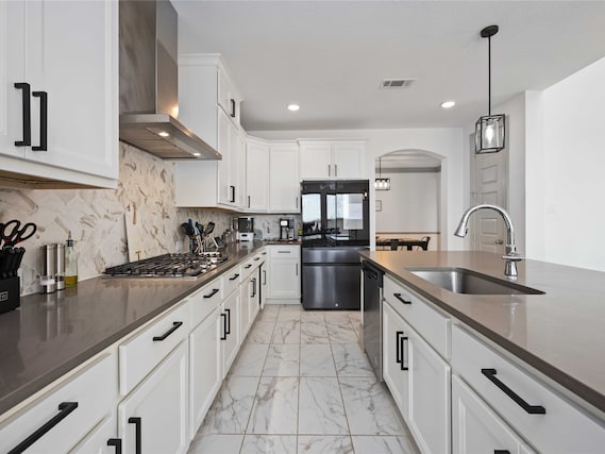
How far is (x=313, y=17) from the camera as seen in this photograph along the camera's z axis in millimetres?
2265

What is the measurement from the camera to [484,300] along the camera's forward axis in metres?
1.13

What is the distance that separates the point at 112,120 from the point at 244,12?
5.10 ft

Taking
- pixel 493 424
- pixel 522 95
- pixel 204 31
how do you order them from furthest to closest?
pixel 522 95 > pixel 204 31 > pixel 493 424

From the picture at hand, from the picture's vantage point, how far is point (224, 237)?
415cm

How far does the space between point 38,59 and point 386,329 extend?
207cm

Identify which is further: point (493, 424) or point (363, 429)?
point (363, 429)

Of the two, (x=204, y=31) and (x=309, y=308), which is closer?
(x=204, y=31)

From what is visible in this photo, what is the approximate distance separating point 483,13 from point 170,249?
306cm

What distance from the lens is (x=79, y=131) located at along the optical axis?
39.9 inches

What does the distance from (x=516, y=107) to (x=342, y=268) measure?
119 inches

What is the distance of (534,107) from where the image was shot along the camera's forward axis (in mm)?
3740

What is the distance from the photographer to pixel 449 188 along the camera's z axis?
4992mm

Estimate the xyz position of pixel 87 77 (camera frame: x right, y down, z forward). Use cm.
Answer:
(-75, -52, 105)

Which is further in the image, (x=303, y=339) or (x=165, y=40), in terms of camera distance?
(x=303, y=339)

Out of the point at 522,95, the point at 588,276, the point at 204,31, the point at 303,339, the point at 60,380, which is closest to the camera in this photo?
the point at 60,380

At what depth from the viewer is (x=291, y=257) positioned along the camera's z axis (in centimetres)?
438

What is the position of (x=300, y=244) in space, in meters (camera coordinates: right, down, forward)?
(-0.03, 0.25, 4.39)

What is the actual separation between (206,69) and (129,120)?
1339mm

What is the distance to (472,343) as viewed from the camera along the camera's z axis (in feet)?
3.11

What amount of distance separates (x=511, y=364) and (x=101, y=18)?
5.65ft

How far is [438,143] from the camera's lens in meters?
4.98

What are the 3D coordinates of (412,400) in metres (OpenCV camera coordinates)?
(0.54, 0.86, 1.51)
